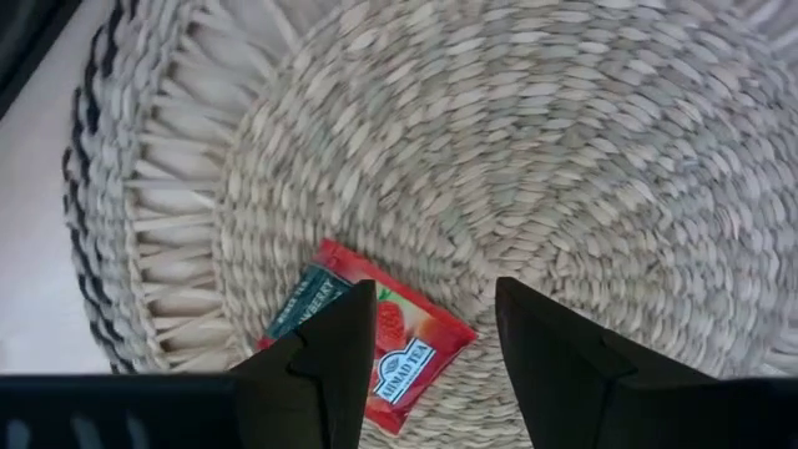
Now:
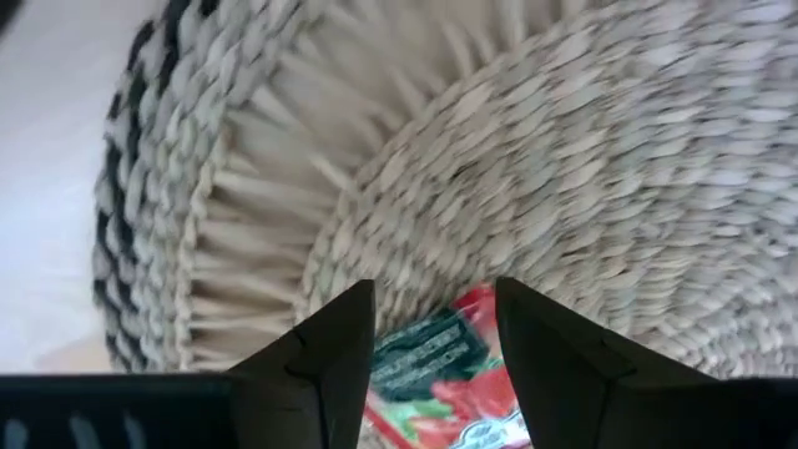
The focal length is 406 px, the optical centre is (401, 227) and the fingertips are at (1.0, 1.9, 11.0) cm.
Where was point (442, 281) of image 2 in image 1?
[305, 248]
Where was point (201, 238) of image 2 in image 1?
[142, 272]
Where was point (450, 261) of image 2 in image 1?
[302, 232]
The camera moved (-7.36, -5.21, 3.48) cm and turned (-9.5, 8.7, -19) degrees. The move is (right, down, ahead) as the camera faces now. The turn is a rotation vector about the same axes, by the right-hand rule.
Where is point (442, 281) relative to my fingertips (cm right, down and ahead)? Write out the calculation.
Match in image 1: (305, 248)
Lens distortion: small
With the camera's turn undone = (305, 248) rotated by (9.5, -8.7, 19) degrees = (246, 136)
Shift in x = 246 - 442 = -196 px
Pixels from centre = 246 - 401 = -155 px
Depth = (focal length · move right - pixels from centre · move ahead) / shift = (406 · (-7.36) - (-155) · 3.48) / (-196) = (-2988.16 - (-539.4)) / (-196) = -2448.76 / (-196) = 12.5 cm
Right of the camera = (x - centre x) · depth / focal length = (442 - 401) · 12.5 / 406 = 1.3 cm
Down from the camera = (y - centre y) · depth / focal length = (281 - 227) · 12.5 / 406 = 1.7 cm
From the fingertips = (right, down, depth) - fingertips = (1.3, 1.7, 12.5) - (1.0, 1.9, 11.0) = (0.3, -0.2, 1.5) cm
Between the fingers? no
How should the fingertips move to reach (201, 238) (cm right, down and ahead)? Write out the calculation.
Match in image 1: (142, 272)
Lens distortion: small
With the camera's turn undone = (142, 272) rotated by (9.5, -8.7, 19) degrees = (53, 97)
Shift in x = 53 - 201 = -148 px
Pixels from centre = 53 - 401 = -348 px
Depth = (focal length · move right - pixels from centre · move ahead) / shift = (406 · (-7.36) - (-348) · 3.48) / (-148) = (-2988.16 - (-1211.04)) / (-148) = -1777.12 / (-148) = 12.0 cm
Right of the camera = (x - centre x) · depth / focal length = (201 - 401) · 12.0 / 406 = -5.9 cm
Down from the camera = (y - centre y) · depth / focal length = (238 - 227) · 12.0 / 406 = 0.3 cm
From the fingertips = (right, down, depth) - fingertips = (-5.9, 0.3, 12.0) - (1.0, 1.9, 11.0) = (-6.9, -1.6, 1.0) cm
Between the fingers? no
